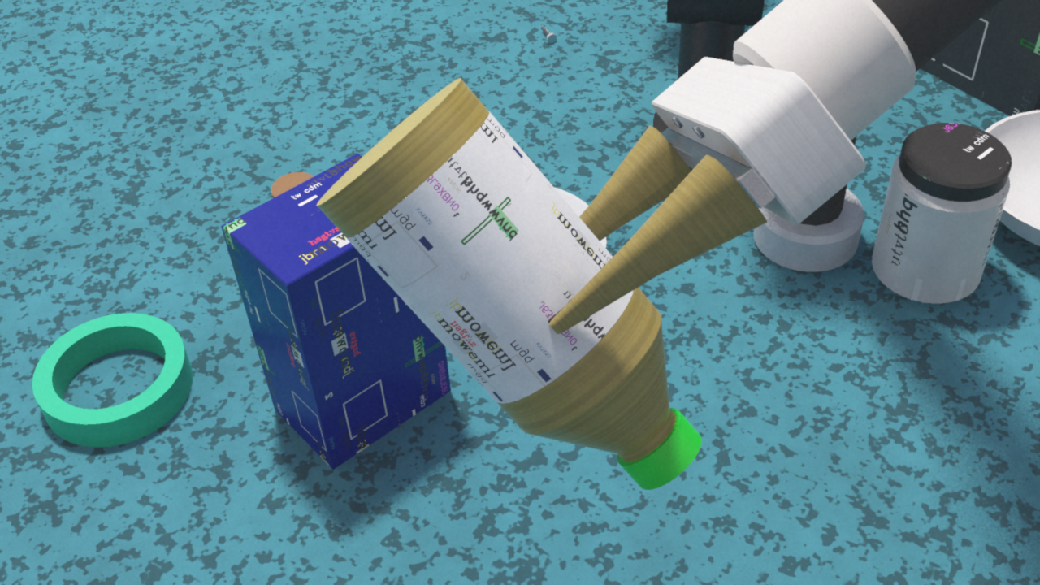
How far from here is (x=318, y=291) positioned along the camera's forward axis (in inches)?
26.14

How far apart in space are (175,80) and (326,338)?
50.2 cm

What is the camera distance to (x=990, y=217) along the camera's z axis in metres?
0.79

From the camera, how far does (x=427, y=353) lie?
0.77 metres

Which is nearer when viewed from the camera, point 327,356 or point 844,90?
point 844,90

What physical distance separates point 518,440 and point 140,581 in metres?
0.25

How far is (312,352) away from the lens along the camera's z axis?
0.69 metres

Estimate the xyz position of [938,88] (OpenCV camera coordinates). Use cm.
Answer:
(36.6, -17.8, 103.0)

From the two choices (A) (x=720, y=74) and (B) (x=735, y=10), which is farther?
(B) (x=735, y=10)

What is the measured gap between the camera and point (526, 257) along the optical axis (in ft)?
1.28

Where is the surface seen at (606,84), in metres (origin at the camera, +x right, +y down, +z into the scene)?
(0.077, -0.186, 1.056)

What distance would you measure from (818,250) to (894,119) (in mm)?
215

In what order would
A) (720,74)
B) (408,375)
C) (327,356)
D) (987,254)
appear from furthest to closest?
(987,254), (408,375), (327,356), (720,74)

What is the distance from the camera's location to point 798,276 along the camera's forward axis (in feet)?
2.86

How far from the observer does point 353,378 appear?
0.73 m

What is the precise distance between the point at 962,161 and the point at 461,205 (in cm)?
51.2

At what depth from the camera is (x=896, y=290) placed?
0.84 meters

